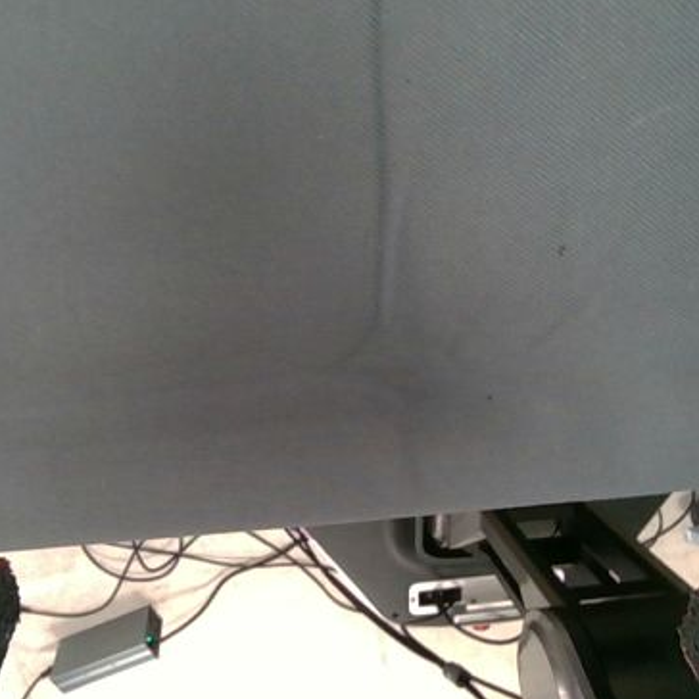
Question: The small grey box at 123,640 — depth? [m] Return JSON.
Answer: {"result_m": 1.37}

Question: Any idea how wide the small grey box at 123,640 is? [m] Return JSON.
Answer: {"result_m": 0.09}

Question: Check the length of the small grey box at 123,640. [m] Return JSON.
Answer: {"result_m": 0.22}

